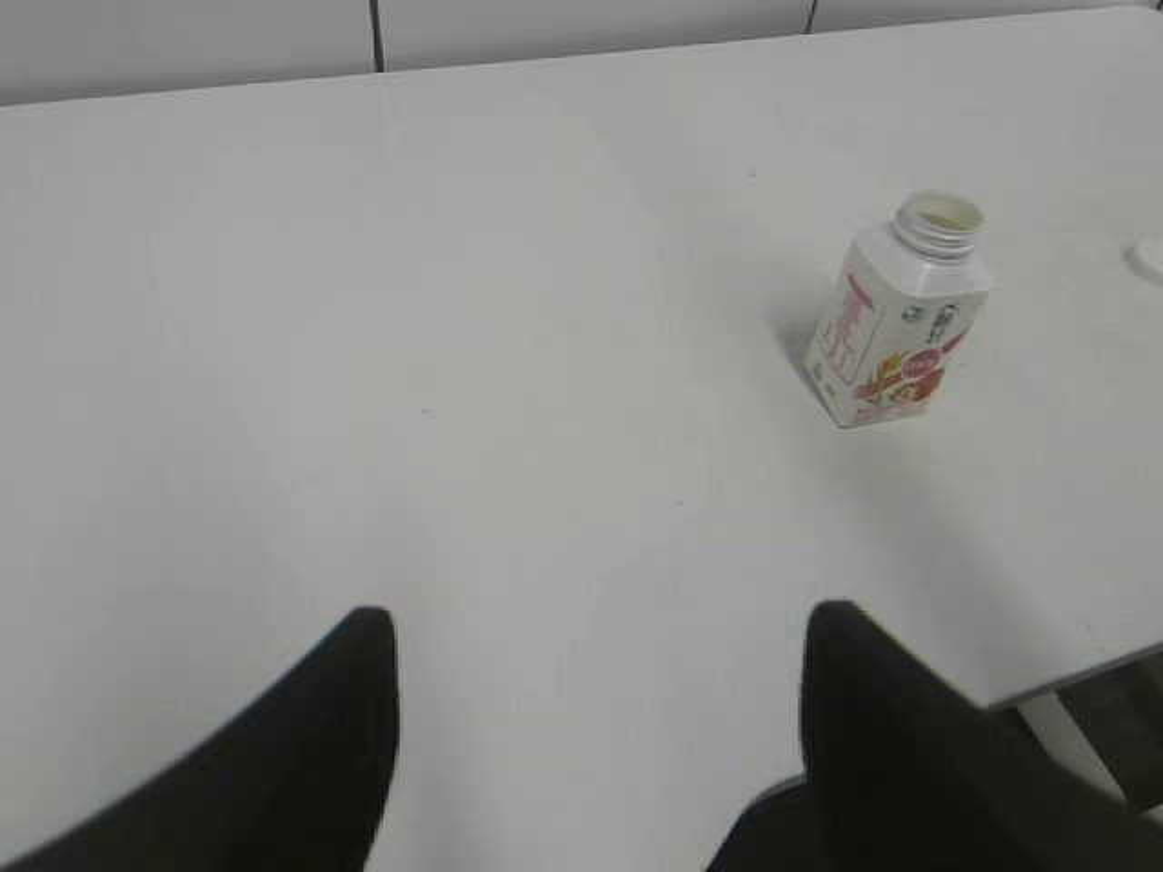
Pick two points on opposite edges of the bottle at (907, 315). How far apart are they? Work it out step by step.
Actual span ≈ 5.5 cm
Opposite edges: (840, 280), (959, 342)
Span in the image = √((959 - 840)² + (342 - 280)²) = 134 px
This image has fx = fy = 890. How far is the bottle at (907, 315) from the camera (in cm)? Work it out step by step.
Distance from the camera = focal length · actual span / span in the image = 890 · 5.5 / 134 = 36.5 cm
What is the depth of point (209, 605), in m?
0.318
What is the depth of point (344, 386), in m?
0.394
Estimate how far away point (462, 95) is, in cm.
57.2
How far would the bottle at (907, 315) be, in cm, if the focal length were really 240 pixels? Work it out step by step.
Distance from the camera = focal length · actual span / span in the image = 240 · 5.5 / 134 = 9.9 cm
